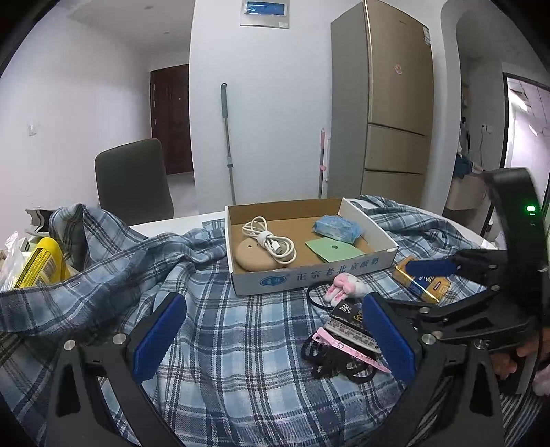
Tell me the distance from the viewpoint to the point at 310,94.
The z-distance from the camera to the point at 310,94 is 119.7 centimetres.
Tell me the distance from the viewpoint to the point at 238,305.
The z-distance from the camera to the point at 238,305 is 23.8 centimetres.
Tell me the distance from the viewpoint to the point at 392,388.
The z-distance from the camera to the point at 392,388 is 13.5 centimetres.
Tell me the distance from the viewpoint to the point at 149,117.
The z-distance from the camera to the point at 149,117 is 298.0 centimetres.
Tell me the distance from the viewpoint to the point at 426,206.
The z-distance from the camera to the point at 426,206 is 135.2 centimetres.
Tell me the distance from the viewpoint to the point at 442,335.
The z-distance from the camera to the point at 442,335 is 7.8 centimetres.
